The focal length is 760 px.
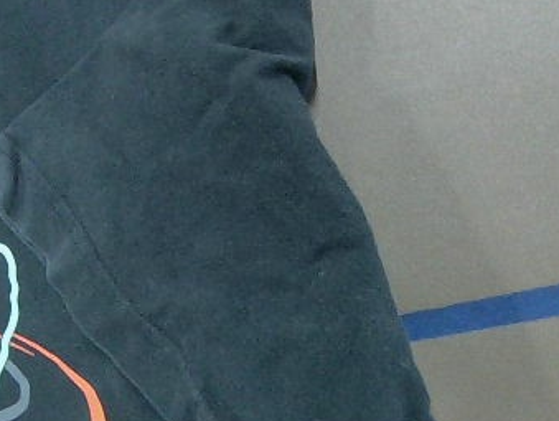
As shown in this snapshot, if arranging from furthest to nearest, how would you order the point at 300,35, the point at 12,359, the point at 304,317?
1. the point at 12,359
2. the point at 300,35
3. the point at 304,317

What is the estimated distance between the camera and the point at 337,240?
24.9 centimetres

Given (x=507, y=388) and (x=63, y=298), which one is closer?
(x=507, y=388)

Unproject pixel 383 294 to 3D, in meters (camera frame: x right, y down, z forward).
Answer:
(0.032, 0.027, 0.243)

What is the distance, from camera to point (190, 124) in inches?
10.97

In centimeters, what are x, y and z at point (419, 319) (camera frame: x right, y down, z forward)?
(4.7, 3.7, 26.4)

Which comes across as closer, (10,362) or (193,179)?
(193,179)

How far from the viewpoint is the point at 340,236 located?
0.248 m

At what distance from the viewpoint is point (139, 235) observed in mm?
279

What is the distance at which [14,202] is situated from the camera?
0.309 metres

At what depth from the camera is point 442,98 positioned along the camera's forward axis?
0.271 metres

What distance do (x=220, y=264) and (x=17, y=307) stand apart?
0.103m

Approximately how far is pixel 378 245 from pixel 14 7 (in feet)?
0.619

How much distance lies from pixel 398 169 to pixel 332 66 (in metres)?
0.046

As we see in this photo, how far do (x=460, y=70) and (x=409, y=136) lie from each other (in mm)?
28

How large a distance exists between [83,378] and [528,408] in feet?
0.539

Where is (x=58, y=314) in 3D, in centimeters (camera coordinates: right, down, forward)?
(-9.0, 4.3, 30.5)

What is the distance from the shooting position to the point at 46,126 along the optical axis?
307 mm

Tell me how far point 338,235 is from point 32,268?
0.137 metres

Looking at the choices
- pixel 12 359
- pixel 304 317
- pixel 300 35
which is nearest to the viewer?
pixel 304 317

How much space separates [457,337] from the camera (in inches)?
10.25

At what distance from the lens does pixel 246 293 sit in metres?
0.258

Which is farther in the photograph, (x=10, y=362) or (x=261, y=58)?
(x=10, y=362)
